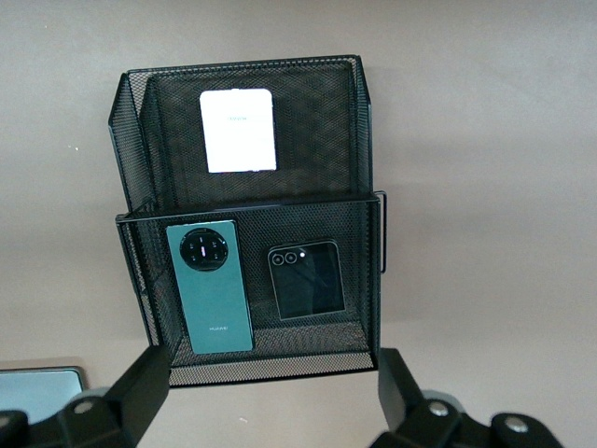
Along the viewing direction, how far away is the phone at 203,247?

37.3 cm or so.

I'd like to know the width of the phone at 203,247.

I'd estimate 6.9 cm.

